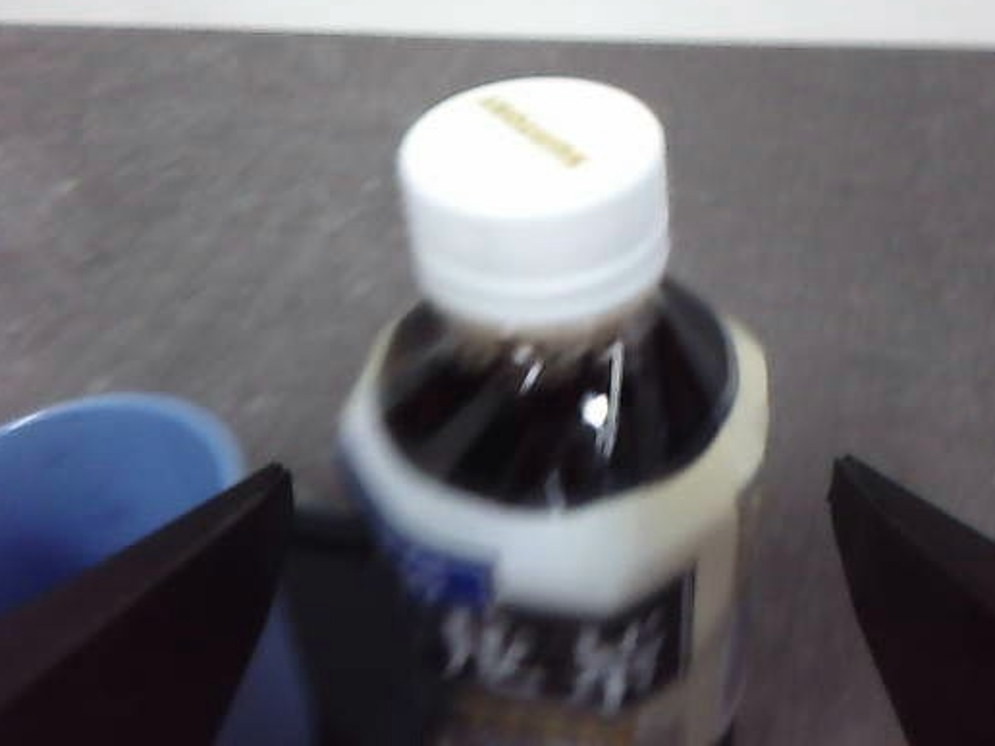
**Question:** Where is the bottle relative to my fingertips, in my own frame?
**Answer:** left 0.2 cm, up 1.8 cm and back 1.4 cm

